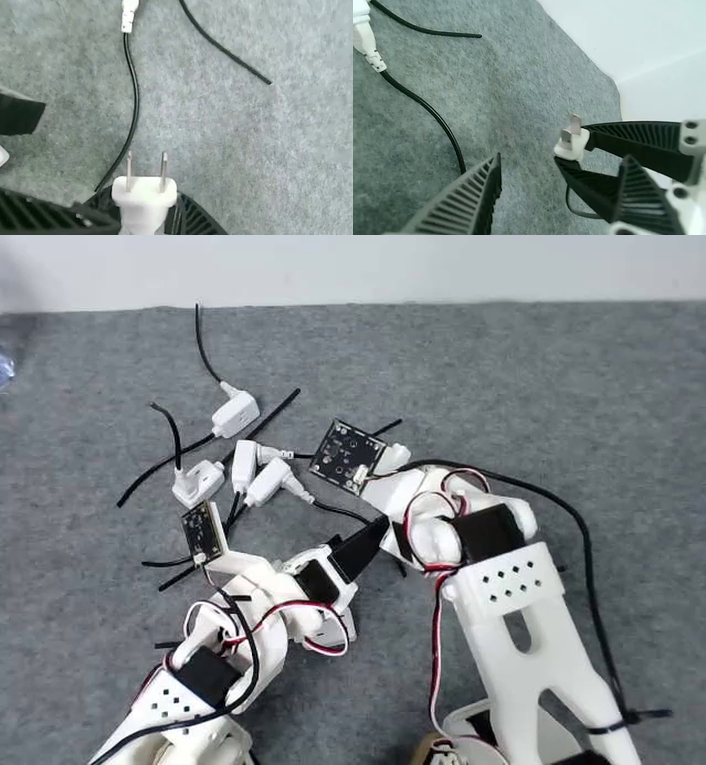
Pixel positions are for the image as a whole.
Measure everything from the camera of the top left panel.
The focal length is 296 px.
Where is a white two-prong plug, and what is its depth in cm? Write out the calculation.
Pixel: (143, 199)
Opposite edges: (111, 194), (164, 220)
Apparent size = √((164 - 111)² + (220 - 194)²) = 59 px
True size ≈ 2.3 cm
Depth = focal length × true size / apparent size = 296 × 2.3 / 59 = 11.5 cm
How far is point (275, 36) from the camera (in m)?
0.28
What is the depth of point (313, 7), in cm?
28.8
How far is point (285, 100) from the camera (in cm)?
28.4
